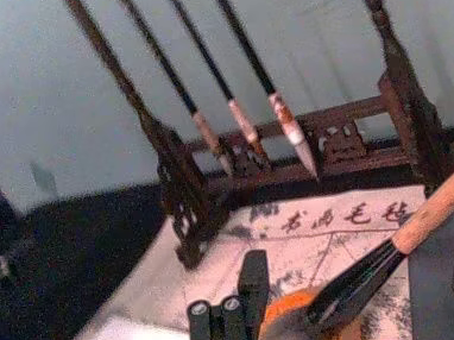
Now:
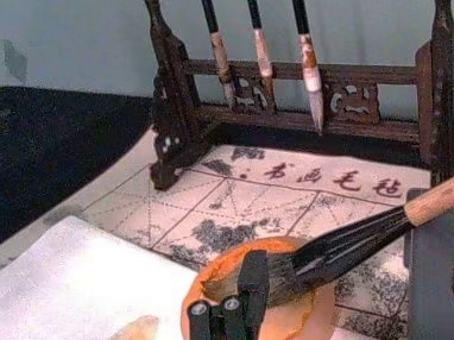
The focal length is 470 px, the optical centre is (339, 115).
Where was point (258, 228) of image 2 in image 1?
[283, 285]
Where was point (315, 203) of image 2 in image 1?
[332, 246]
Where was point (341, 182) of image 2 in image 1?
[352, 218]
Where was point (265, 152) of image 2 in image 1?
[279, 206]
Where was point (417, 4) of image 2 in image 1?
hidden
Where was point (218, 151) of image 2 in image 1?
[236, 216]
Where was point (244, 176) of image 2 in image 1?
[263, 235]
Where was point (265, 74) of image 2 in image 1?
[251, 138]
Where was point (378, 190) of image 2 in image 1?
[387, 217]
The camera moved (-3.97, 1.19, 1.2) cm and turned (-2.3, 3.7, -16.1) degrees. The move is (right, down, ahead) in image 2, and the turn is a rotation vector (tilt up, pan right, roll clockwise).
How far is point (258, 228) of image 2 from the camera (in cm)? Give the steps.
In image 1: (283, 285)
Lens distortion: small
Corrected for the turn = (283, 285) rotated by (2.3, -3.7, 16.1) degrees = (211, 240)
Disparity in x = 211 - 258 = -47 px
Pixels from centre = 211 - 339 = -128 px
Depth = (focal length × move right - pixels from centre × move ahead) / disparity = (470 × (-3.97) - (-128) × 1.2) / (-47) = (-1865.9 - (-153.6)) / (-47) = -1712.3 / (-47) = 36.4 cm
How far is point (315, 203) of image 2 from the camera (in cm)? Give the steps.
In image 1: (332, 246)
Lens distortion: small
Corrected for the turn = (332, 246) rotated by (2.3, -3.7, 16.1) degrees = (269, 216)
Disparity in x = 269 - 315 = -46 px
Pixels from centre = 269 - 339 = -70 px
Depth = (focal length × move right - pixels from centre × move ahead) / disparity = (470 × (-3.97) - (-70) × 1.2) / (-46) = (-1865.9 - (-84)) / (-46) = -1781.9 / (-46) = 38.7 cm
